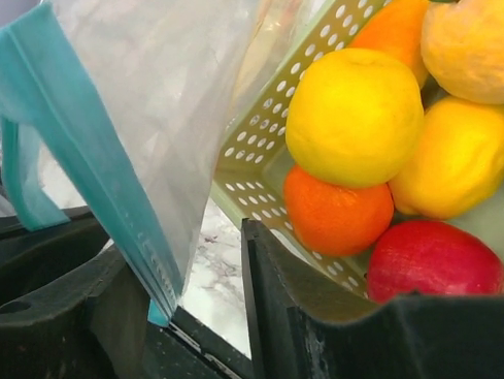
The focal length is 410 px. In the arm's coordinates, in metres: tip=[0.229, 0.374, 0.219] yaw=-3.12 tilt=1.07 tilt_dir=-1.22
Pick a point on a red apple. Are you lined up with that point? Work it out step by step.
Red apple: pixel (426, 257)
Going straight down, the gripper lands at: (311, 226)
Error right in the image ≈ 0.065 m
Error up in the image ≈ -0.018 m
Image right, in the arm's axes = (cos(yaw), sin(yaw)) = (cos(-3.12), sin(-3.12)) = (-1.000, -0.022)
Image up, in the arm's axes = (-sin(yaw), cos(yaw)) = (0.022, -1.000)
Move = error right · image right + error up · image up = 0.065 · (-1.000, -0.022) + (-0.018) · (0.022, -1.000) = (-0.065, 0.017) m
Target = tip + move = (0.229, 0.374) + (-0.065, 0.017) = (0.164, 0.391) m
Length of the move = √((-0.065)² + 0.017²) = 0.067 m
Lined up (within 0.02 m)? 0.067 ≥ 0.02, so no
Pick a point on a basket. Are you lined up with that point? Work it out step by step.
Basket: pixel (255, 164)
Going straight down, the gripper lands at: (311, 226)
Error right in the image ≈ -0.061 m
Error up in the image ≈ 0.050 m
Image right, in the arm's axes = (cos(yaw), sin(yaw)) = (cos(-3.12), sin(-3.12)) = (-1.000, -0.022)
Image up, in the arm's axes = (-sin(yaw), cos(yaw)) = (0.022, -1.000)
Move = error right · image right + error up · image up = -0.061 · (-1.000, -0.022) + 0.050 · (0.022, -1.000) = (0.062, -0.049) m
Target = tip + move = (0.229, 0.374) + (0.062, -0.049) = (0.291, 0.325) m
Length of the move = √(0.062² + (-0.049)²) = 0.079 m
Lined up (within 0.02 m)? 0.079 ≥ 0.02, so no
